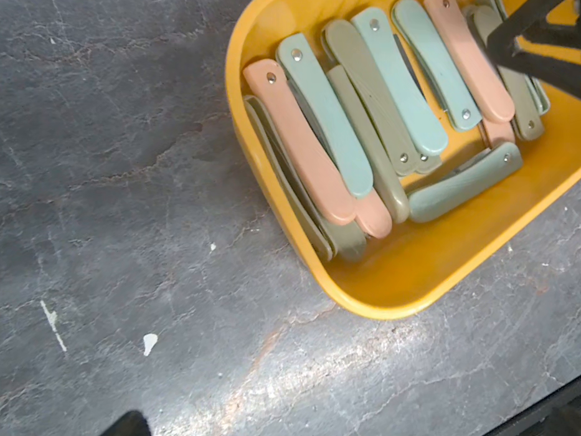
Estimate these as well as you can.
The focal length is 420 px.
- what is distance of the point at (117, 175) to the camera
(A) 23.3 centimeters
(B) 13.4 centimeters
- A
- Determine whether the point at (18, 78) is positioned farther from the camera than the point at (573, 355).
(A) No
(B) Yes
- A
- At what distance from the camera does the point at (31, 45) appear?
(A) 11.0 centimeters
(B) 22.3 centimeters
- B
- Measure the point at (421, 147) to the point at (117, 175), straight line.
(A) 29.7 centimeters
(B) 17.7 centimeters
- B
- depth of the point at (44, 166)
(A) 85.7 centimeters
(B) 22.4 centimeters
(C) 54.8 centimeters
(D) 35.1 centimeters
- B
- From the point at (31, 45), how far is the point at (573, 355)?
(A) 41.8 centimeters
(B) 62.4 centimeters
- A
